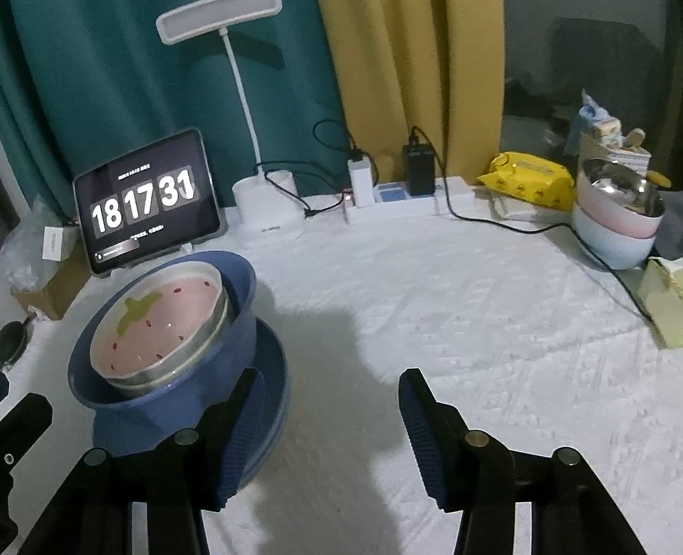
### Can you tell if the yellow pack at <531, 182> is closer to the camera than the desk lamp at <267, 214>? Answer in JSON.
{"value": true}

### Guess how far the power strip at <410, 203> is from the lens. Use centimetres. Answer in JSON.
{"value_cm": 43.8}

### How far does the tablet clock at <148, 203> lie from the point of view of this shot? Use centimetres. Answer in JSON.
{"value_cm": 43.6}

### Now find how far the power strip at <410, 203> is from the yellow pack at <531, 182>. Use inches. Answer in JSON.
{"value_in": 7.0}

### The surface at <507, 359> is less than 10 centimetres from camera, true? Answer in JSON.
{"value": false}

